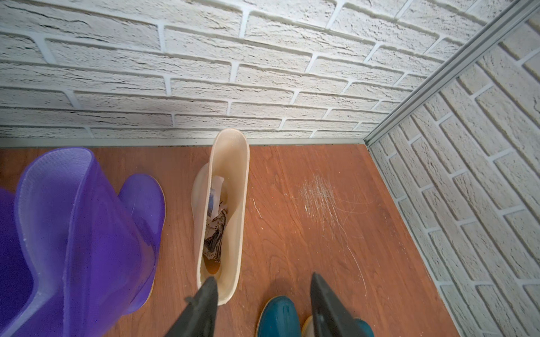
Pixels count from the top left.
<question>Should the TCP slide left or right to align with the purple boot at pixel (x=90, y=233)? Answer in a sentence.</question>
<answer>Relative to the end effector, the purple boot at pixel (x=90, y=233) falls on the left.</answer>
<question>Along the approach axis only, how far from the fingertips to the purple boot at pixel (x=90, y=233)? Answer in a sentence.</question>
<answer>The purple boot at pixel (x=90, y=233) lies ahead of the gripper tips, along the gripper axis, by 2.3in.</answer>
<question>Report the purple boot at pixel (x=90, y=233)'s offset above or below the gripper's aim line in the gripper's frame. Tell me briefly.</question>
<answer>It's 1.0in down in the gripper's frame.</answer>
